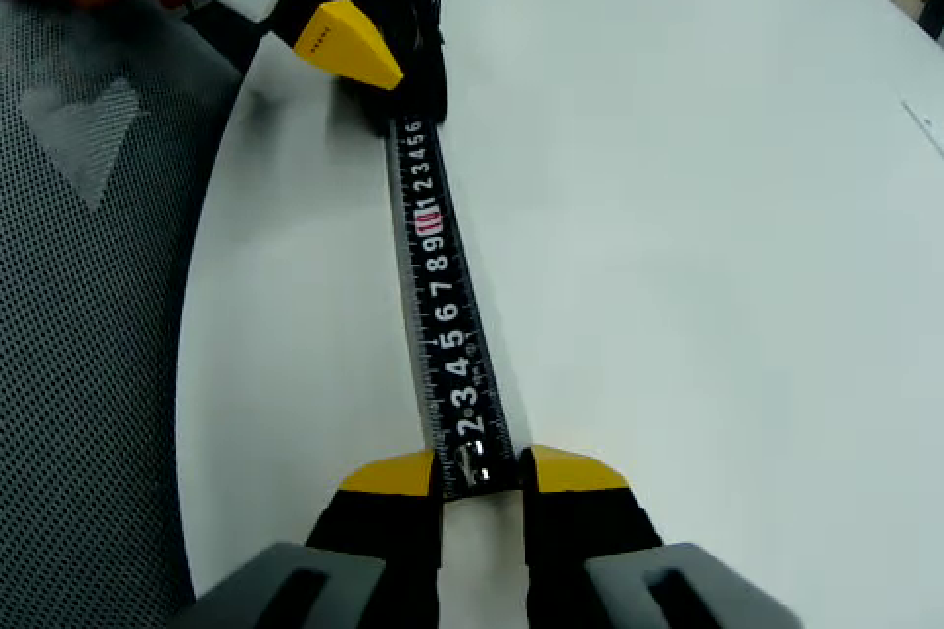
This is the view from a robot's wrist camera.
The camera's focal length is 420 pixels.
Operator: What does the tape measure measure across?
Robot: about 2.4 cm
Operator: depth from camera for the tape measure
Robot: about 12.2 cm
